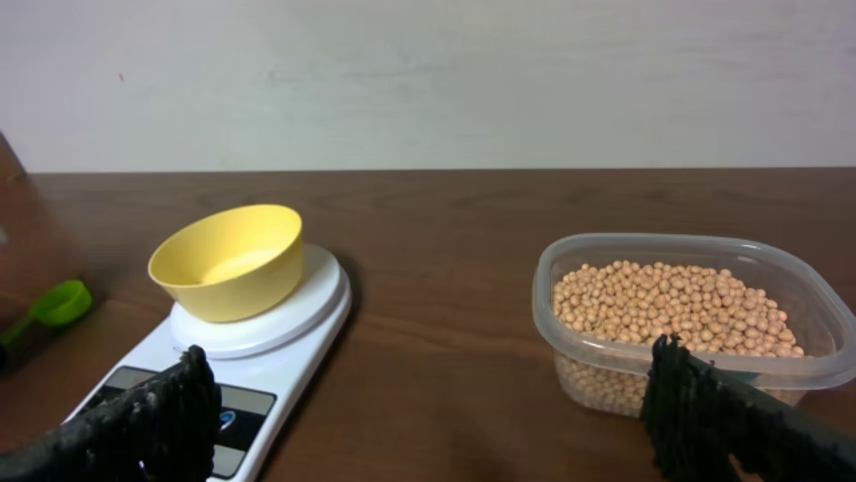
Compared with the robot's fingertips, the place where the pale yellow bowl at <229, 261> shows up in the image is higher.
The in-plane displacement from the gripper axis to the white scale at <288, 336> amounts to 9.9 cm to the left and 12.2 cm down.
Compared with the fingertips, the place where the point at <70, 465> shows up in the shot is lower.
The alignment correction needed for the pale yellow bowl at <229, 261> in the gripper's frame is 17.4 cm to the left and 10.6 cm down.
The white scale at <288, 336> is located 24.1 cm from the end effector's fingertips.
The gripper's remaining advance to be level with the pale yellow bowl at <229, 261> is 26.7 cm.
